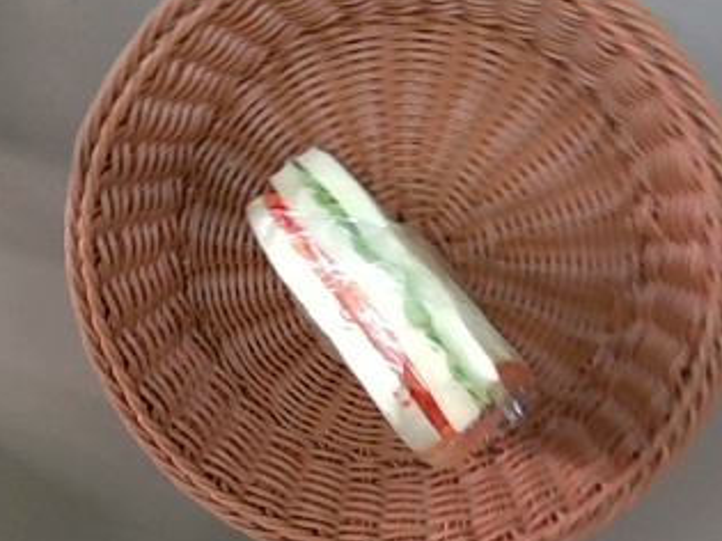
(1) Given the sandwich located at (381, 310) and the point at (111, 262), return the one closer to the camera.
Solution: The sandwich located at (381, 310).
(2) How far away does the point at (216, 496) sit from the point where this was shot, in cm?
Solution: 41.8 centimetres.
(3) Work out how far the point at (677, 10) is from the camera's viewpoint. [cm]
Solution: 39.5 centimetres.
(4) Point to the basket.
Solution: (615, 152)
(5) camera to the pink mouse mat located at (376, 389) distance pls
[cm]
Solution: I can't answer that: there isn't a pink mouse mat in the photo.
